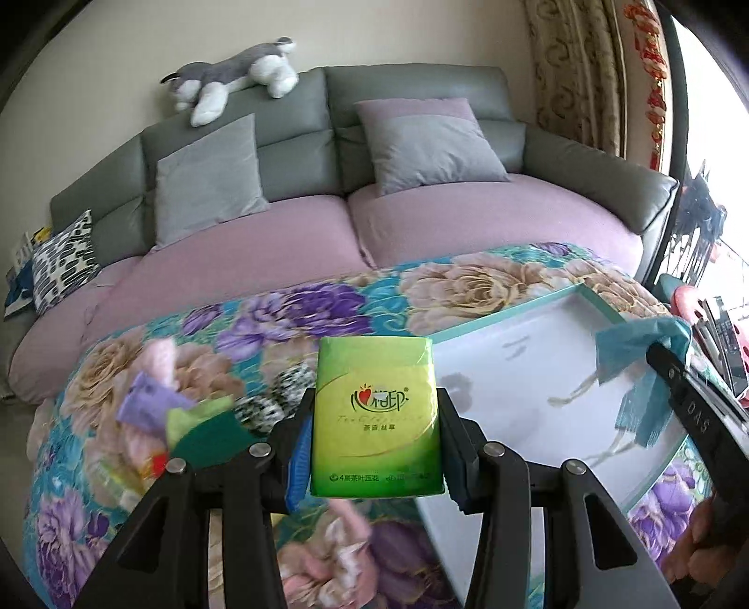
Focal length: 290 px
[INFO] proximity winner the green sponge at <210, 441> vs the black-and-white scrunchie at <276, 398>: the green sponge
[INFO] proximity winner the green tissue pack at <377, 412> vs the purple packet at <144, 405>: the green tissue pack
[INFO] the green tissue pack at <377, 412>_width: 4 cm
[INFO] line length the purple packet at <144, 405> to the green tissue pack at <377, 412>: 25 cm
